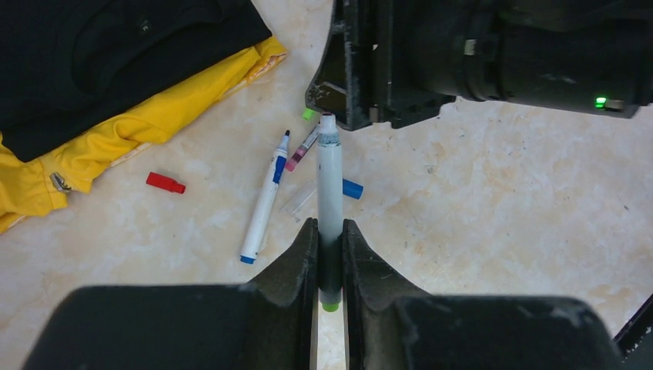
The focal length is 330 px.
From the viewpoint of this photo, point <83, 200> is 31.4 centimeters away.
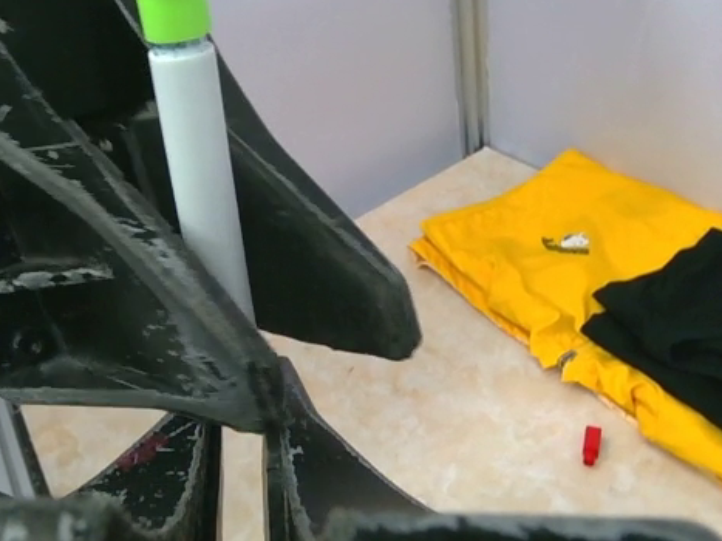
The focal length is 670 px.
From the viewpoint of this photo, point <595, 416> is 61.0 centimeters away.
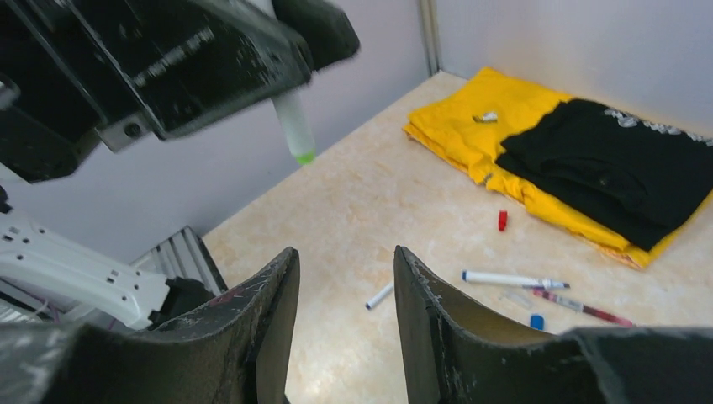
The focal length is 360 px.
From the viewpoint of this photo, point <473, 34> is 80.6 centimeters away.
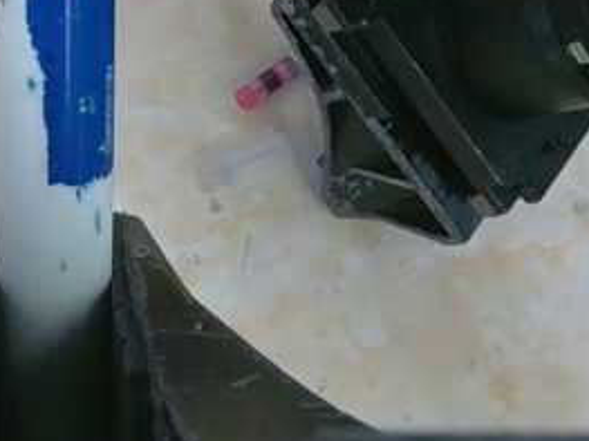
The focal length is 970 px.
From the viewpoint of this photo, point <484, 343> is 41.2 centimeters away.
